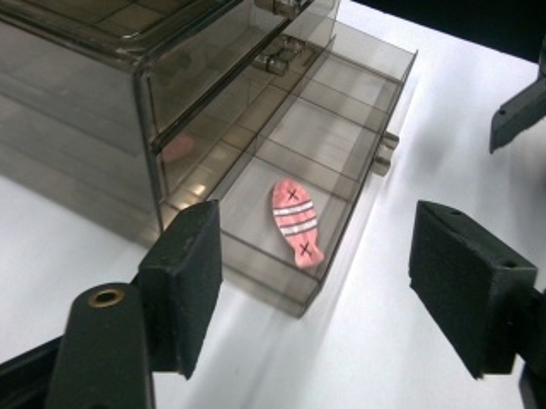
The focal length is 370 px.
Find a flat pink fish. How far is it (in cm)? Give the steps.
Position in the image: (299, 222)
Edges: (279, 229), (316, 215)
Apparent size = sqrt((316 - 279)^2 + (229 - 215)^2) = 40 px
Real size: about 2.2 cm
Depth = focal length * real size / apparent size = 370 * 2.2 / 40 = 20.4 cm
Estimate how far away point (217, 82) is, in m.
0.153
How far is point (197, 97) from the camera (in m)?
0.142
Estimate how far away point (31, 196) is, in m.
0.188
